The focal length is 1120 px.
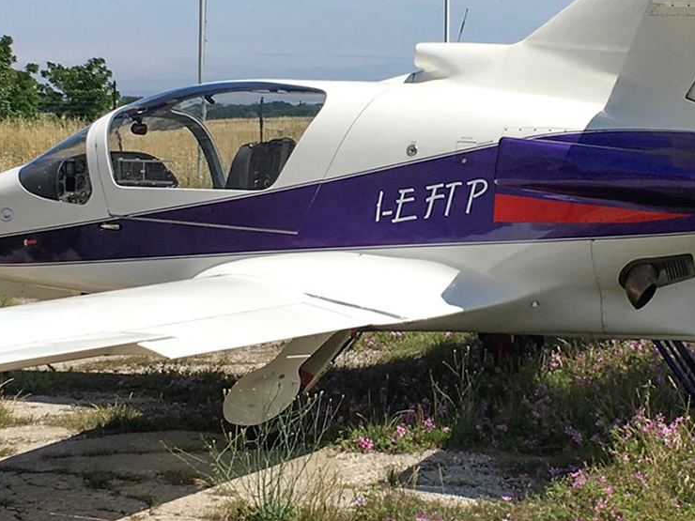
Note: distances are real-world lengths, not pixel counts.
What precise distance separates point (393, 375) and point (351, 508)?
3.13m

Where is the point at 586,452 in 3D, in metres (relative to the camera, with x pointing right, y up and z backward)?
(1.47, -1.18, -6.95)

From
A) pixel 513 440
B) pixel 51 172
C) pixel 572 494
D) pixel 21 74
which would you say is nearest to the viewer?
pixel 572 494

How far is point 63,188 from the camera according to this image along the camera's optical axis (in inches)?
344

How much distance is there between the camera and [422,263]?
737cm

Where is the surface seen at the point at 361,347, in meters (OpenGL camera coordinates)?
(0.13, -0.81, -10.51)

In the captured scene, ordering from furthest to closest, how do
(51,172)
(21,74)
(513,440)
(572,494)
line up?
(21,74) → (51,172) → (513,440) → (572,494)

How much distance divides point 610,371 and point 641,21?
2801 mm

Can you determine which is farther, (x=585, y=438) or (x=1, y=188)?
(x=1, y=188)

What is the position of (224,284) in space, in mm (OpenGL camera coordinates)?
(-779, -152, -7165)

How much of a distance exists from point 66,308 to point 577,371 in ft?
13.5

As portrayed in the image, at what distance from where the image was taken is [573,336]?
7342 mm

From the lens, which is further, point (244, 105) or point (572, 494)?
point (244, 105)

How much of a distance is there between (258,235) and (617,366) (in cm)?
296

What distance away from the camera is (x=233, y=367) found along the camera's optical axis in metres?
9.93

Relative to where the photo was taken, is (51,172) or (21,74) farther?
(21,74)

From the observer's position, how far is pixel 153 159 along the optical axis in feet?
27.8

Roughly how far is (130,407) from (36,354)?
3.36m

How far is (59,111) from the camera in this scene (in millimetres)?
48485

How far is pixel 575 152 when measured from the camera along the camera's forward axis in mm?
6835

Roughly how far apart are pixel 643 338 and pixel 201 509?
9.65 feet

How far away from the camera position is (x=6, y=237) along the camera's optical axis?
29.3 feet

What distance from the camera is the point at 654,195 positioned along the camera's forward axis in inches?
261
